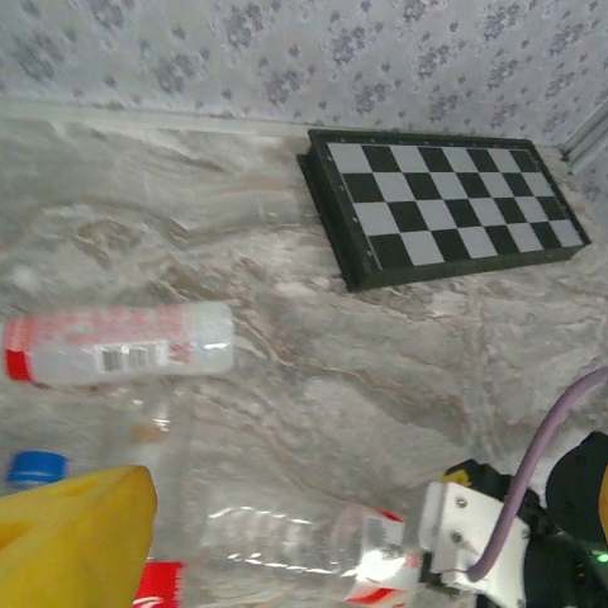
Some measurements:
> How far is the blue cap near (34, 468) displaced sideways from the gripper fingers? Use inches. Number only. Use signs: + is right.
-8.0
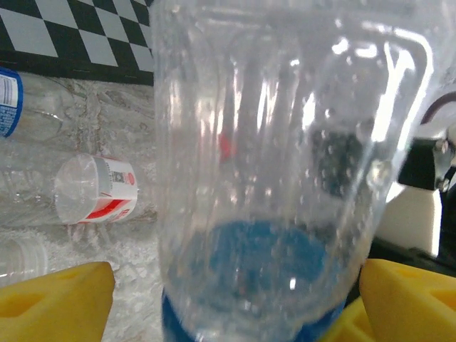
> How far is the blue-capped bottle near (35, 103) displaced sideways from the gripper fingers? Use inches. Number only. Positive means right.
-8.2
